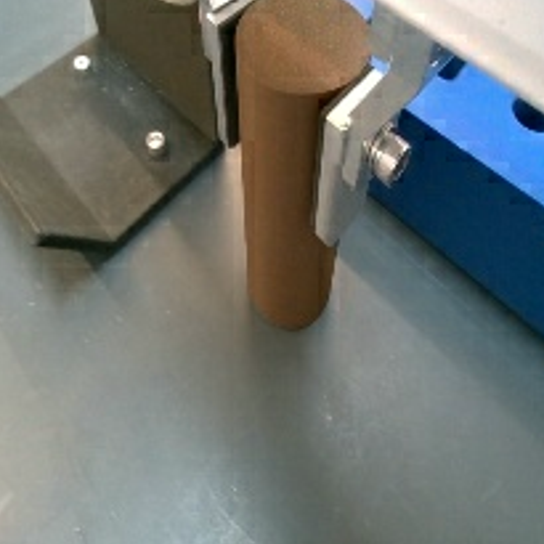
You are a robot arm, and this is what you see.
Locate a peg and estimate the distance from the camera (centimetres).
Answer:
column 298, row 160, 12.5 cm
Along the viewing direction, how far away is point column 200, row 465? I need it in centimetres.
Answer:
16.7 cm
